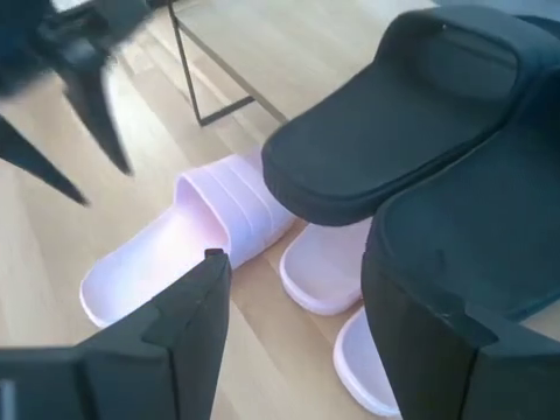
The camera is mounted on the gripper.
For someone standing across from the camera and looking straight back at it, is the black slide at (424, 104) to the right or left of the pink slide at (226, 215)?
left
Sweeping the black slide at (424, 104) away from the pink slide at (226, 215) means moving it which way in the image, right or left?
right
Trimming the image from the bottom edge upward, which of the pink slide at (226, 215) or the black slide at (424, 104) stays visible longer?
the black slide
